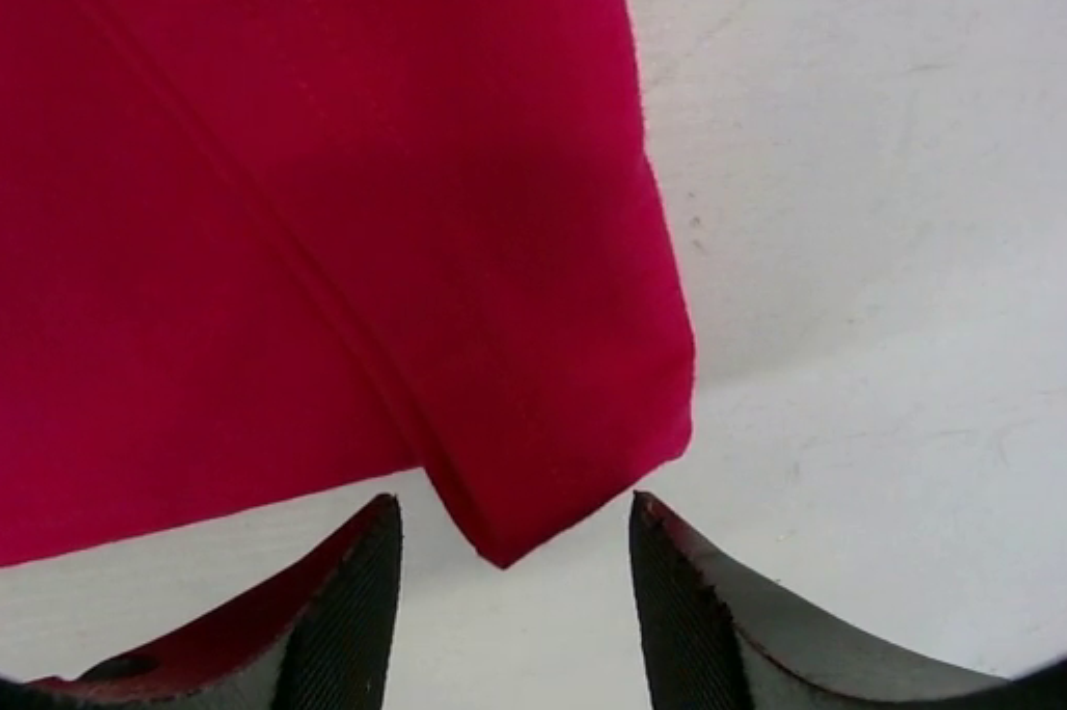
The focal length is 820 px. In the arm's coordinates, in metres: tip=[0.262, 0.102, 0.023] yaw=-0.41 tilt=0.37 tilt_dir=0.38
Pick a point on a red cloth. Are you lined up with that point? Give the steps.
Red cloth: at (252, 194)
Spot straight below the gripper: (502, 457)
Offset right in the image: about -0.036 m
Offset up in the image: about 0.056 m
Image right, in the arm's axes = (cos(yaw), sin(yaw)) = (cos(-0.41), sin(-0.41)) = (0.917, -0.399)
Image up, in the arm's axes = (-sin(yaw), cos(yaw)) = (0.399, 0.917)
Move = offset right * image right + offset up * image up = -0.036 * (0.917, -0.399) + 0.056 * (0.399, 0.917) = (-0.011, 0.066) m
Goal = tip + move = (0.262, 0.102) + (-0.011, 0.066) = (0.251, 0.168) m
Length of the move = sqrt((-0.011)^2 + 0.066^2) = 0.067 m
Lined up (within 0.02 m)? 0.067 >= 0.02, so no
